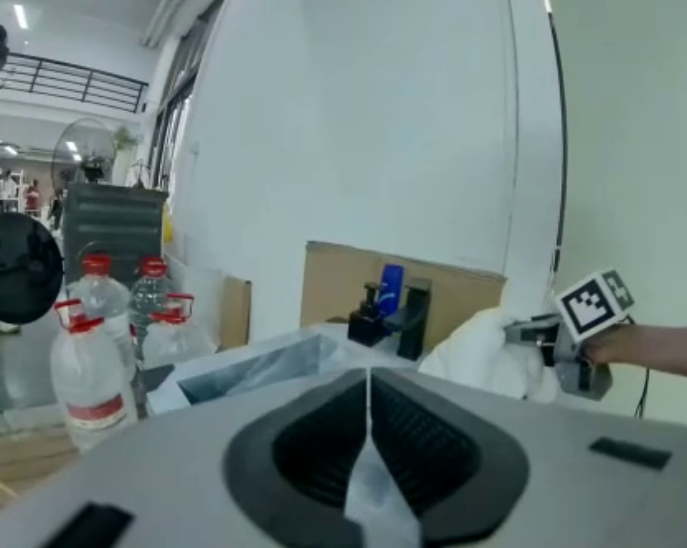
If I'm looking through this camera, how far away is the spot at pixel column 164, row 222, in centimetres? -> about 112.0 centimetres
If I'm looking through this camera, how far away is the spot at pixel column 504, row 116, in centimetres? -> about 43.3 centimetres
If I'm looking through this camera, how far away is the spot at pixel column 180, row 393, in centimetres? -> about 31.9 centimetres
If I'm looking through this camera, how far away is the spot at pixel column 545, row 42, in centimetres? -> about 31.5 centimetres
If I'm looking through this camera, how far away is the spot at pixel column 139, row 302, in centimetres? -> about 94.0 centimetres
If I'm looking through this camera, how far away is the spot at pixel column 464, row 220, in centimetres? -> about 52.2 centimetres
